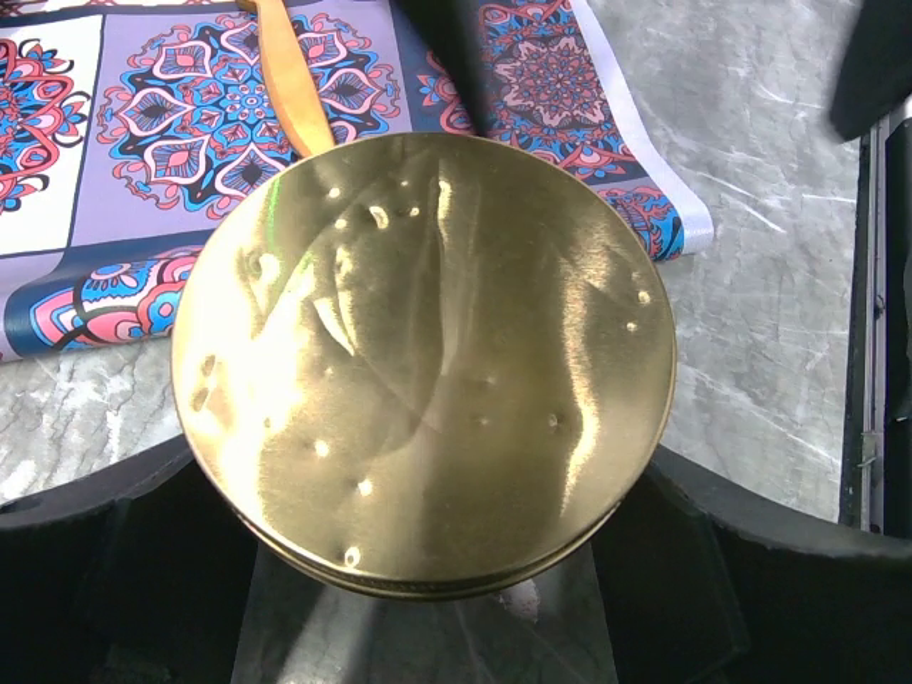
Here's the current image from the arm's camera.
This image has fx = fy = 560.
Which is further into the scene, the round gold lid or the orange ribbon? The orange ribbon
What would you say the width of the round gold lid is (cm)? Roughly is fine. Roughly 8 cm
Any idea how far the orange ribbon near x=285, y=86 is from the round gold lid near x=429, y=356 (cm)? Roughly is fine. Roughly 16 cm
